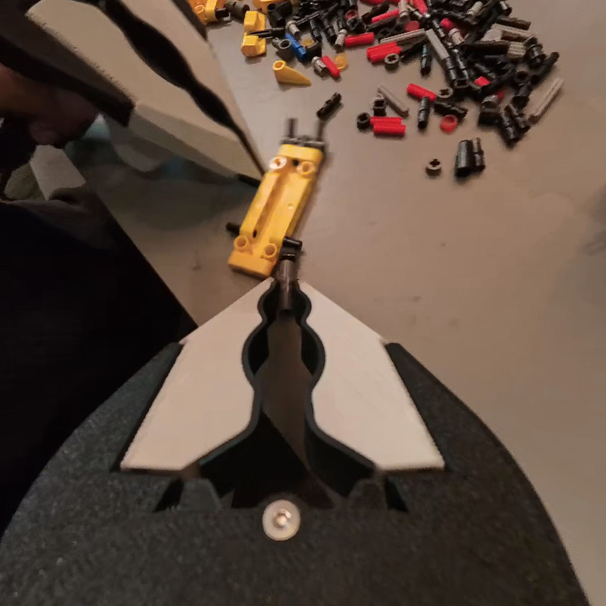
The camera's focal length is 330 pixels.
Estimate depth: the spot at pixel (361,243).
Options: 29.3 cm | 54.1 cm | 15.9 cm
15.9 cm
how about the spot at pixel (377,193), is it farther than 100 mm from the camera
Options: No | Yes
Yes
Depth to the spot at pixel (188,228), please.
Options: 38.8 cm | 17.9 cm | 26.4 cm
17.9 cm
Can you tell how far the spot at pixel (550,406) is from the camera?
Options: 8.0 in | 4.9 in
4.9 in
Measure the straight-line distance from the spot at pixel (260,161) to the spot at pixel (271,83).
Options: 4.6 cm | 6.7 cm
6.7 cm
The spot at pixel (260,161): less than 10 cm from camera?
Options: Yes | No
No
